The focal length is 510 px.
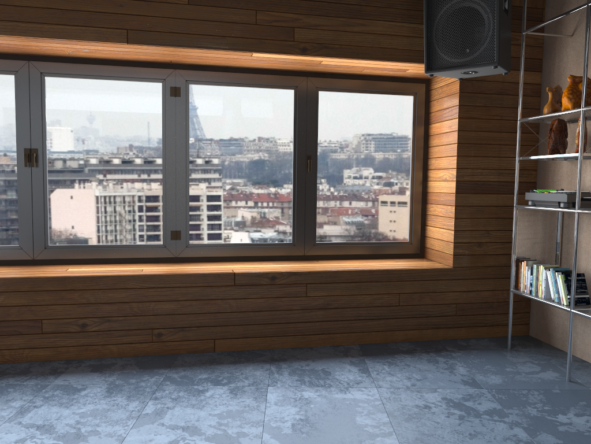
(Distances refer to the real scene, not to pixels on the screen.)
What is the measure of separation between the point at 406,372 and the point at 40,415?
1.99 metres

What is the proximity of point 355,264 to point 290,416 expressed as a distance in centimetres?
151

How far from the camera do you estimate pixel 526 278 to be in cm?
340

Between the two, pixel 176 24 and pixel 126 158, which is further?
pixel 126 158

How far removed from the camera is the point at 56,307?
3.16 m

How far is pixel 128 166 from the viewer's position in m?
3.64

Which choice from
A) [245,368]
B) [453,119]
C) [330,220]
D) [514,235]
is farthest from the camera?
[330,220]

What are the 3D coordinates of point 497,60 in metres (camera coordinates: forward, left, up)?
(2.92, -1.15, 0.91)

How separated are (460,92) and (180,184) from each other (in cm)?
210

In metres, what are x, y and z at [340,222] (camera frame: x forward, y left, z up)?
(3.99, -0.35, -0.01)

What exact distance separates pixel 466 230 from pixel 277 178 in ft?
4.70

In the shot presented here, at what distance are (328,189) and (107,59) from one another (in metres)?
1.83

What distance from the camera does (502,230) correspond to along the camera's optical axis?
3.77 m

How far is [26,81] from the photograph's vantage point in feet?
11.3

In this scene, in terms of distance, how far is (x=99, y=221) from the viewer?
3.63m

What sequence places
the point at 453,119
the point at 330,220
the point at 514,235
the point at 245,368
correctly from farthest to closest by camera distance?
the point at 330,220 > the point at 453,119 > the point at 514,235 > the point at 245,368

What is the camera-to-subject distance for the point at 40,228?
139 inches

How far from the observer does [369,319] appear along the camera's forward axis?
3.60 m

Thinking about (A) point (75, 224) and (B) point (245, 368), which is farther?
(A) point (75, 224)

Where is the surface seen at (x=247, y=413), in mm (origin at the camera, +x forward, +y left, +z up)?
(2499, 235, -939)

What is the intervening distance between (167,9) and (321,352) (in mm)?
2398

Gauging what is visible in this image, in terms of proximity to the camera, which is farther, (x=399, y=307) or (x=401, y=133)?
(x=401, y=133)

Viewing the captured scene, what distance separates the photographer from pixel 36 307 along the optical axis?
3141mm
